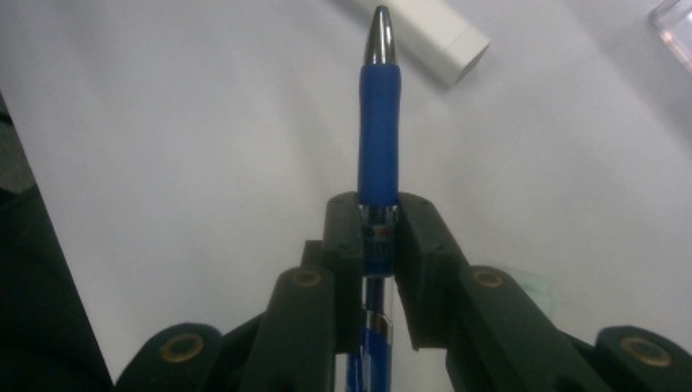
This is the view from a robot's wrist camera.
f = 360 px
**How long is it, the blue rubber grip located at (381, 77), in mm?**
33

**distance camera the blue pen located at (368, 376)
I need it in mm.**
88

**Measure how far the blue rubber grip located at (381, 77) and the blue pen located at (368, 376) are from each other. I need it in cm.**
7.3

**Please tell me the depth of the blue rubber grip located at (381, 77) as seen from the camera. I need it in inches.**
3.3

